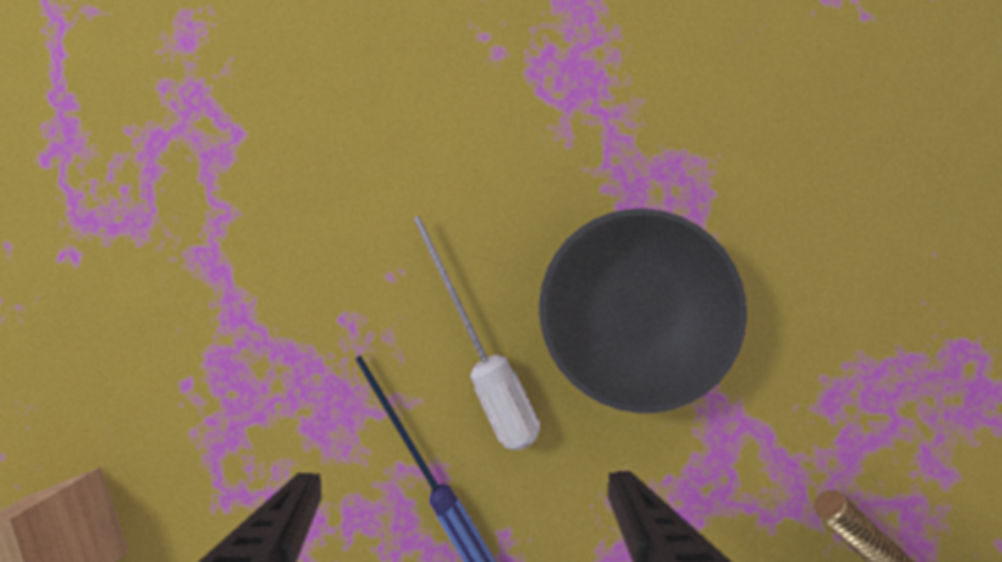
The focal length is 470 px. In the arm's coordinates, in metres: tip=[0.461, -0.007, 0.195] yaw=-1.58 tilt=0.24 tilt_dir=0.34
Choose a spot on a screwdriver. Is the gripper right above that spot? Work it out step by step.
Screwdriver: pixel (494, 378)
Spot straight below the gripper: (487, 339)
Error right in the image ≈ 0.004 m
Error up in the image ≈ -0.014 m
Image right, in the arm's axes = (cos(yaw), sin(yaw)) = (cos(-1.58), sin(-1.58)) = (-0.009, -1.000)
Image up, in the arm's axes = (-sin(yaw), cos(yaw)) = (1.000, -0.009)
Move = error right * image right + error up * image up = 0.004 * (-0.009, -1.000) + (-0.014) * (1.000, -0.009) = (-0.014, -0.004) m
Target = tip + move = (0.461, -0.007) + (-0.014, -0.004) = (0.447, -0.011) m
Length of the move = sqrt((-0.014)^2 + (-0.004)^2) = 0.015 m
Lined up (within 0.02 m)? 0.015 < 0.02, so yes
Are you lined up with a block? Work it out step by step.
Block: pixel (23, 559)
Spot straight below the gripper: (487, 339)
Error right in the image ≈ -0.208 m
Error up in the image ≈ -0.092 m
Image right, in the arm's axes = (cos(yaw), sin(yaw)) = (cos(-1.58), sin(-1.58)) = (-0.009, -1.000)
Image up, in the arm's axes = (-sin(yaw), cos(yaw)) = (1.000, -0.009)
Move = error right * image right + error up * image up = -0.208 * (-0.009, -1.000) + (-0.092) * (1.000, -0.009) = (-0.090, 0.209) m
Target = tip + move = (0.461, -0.007) + (-0.090, 0.209) = (0.371, 0.202) m
Length of the move = sqrt((-0.090)^2 + 0.209^2) = 0.228 m
Lined up (within 0.02 m)? 0.228 >= 0.02, so no
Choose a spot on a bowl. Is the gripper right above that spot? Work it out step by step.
Bowl: pixel (642, 309)
Spot straight below the gripper: (487, 339)
Error right in the image ≈ 0.080 m
Error up in the image ≈ 0.018 m
Image right, in the arm's axes = (cos(yaw), sin(yaw)) = (cos(-1.58), sin(-1.58)) = (-0.009, -1.000)
Image up, in the arm's axes = (-sin(yaw), cos(yaw)) = (1.000, -0.009)
Move = error right * image right + error up * image up = 0.080 * (-0.009, -1.000) + 0.018 * (1.000, -0.009) = (0.017, -0.080) m
Target = tip + move = (0.461, -0.007) + (0.017, -0.080) = (0.478, -0.087) m
Length of the move = sqrt(0.017^2 + (-0.080)^2) = 0.082 m
Lined up (within 0.02 m)? 0.082 >= 0.02, so no
